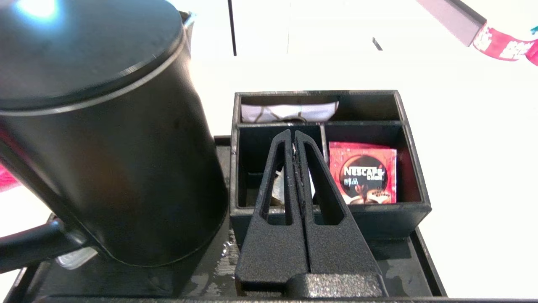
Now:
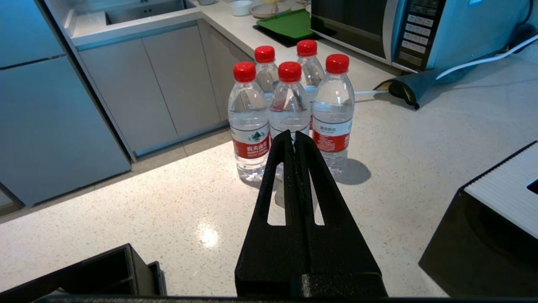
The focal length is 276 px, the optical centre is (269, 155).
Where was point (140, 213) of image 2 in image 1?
[343, 86]
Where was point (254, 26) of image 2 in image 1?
out of view
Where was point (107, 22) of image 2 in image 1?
out of view
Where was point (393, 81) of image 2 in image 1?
out of view
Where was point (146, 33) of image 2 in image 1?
out of view
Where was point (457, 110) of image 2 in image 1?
out of view
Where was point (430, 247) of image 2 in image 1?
out of view
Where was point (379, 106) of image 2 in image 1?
out of view
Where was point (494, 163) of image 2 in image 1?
out of view
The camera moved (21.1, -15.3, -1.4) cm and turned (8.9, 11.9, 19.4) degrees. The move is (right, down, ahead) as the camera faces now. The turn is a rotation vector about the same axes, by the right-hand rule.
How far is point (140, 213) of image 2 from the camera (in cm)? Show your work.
In image 1: (343, 86)
Lens distortion: small
With the camera's turn undone = (343, 86) rotated by (-8.9, -11.9, -19.4) degrees = (265, 121)
Shift in x = 265 - 140 = 125 px
Pixels from centre = 265 - 269 = -4 px
Depth = (focal length · move right - pixels from centre · move ahead) / shift = (276 · 21.1 - (-4) · (-1.4)) / 125 = (5823.6 - 5.6) / 125 = 5818 / 125 = 46.5 cm
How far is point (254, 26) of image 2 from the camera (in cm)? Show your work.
In image 1: out of view, so can't triangulate
Depth by eye ≈ 109.6 cm
